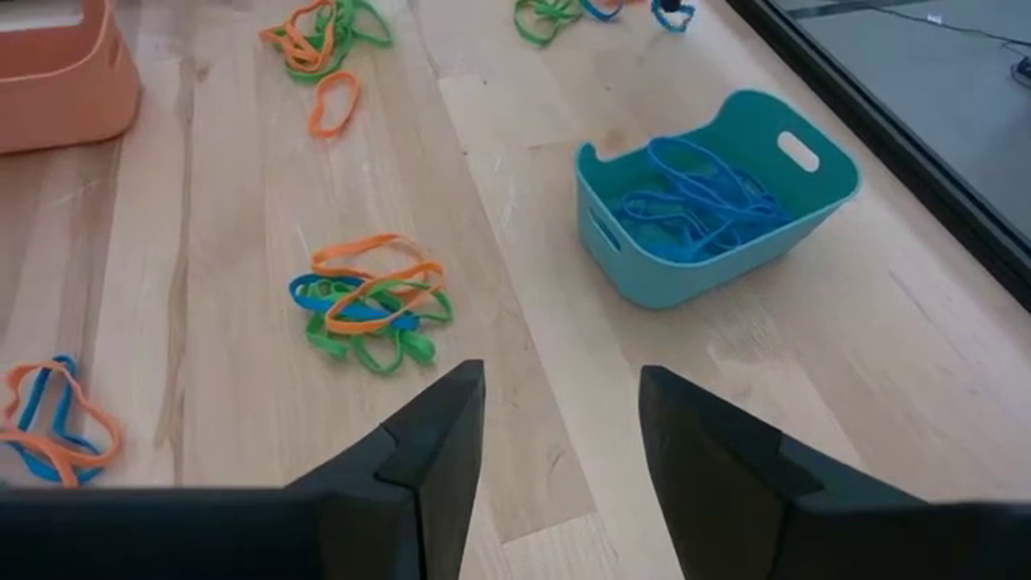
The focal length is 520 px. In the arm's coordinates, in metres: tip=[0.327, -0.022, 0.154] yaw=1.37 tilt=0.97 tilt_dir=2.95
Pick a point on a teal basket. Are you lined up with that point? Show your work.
Teal basket: at (656, 282)
Going straight down, the gripper lands at: (548, 533)
Gap right in the picture ≈ 0.060 m
Gap up in the picture ≈ 0.116 m
Picture right, in the arm's axes = (cos(yaw), sin(yaw)) = (cos(1.37), sin(1.37)) = (0.199, 0.980)
Picture up, in the arm's axes = (-sin(yaw), cos(yaw)) = (-0.980, 0.199)
Move = gap right × picture right + gap up × picture up = 0.060 × (0.199, 0.980) + 0.116 × (-0.980, 0.199) = (-0.102, 0.082) m
Target = tip + move = (0.327, -0.022) + (-0.102, 0.082) = (0.225, 0.060) m
Length of the move = √((-0.102)² + 0.082²) = 0.131 m
Lined up (within 0.02 m)? 0.131 ≥ 0.02, so no
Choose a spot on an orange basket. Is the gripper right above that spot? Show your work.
Orange basket: at (70, 78)
Going straight down, the gripper lands at: (548, 533)
Gap right in the picture ≈ -0.294 m
Gap up in the picture ≈ 0.251 m
Picture right, in the arm's axes = (cos(yaw), sin(yaw)) = (cos(1.37), sin(1.37)) = (0.199, 0.980)
Picture up, in the arm's axes = (-sin(yaw), cos(yaw)) = (-0.980, 0.199)
Move = gap right × picture right + gap up × picture up = -0.294 × (0.199, 0.980) + 0.251 × (-0.980, 0.199) = (-0.304, -0.238) m
Target = tip + move = (0.327, -0.022) + (-0.304, -0.238) = (0.023, -0.260) m
Length of the move = √((-0.304)² + (-0.238)²) = 0.386 m
Lined up (within 0.02 m)? 0.386 ≥ 0.02, so no
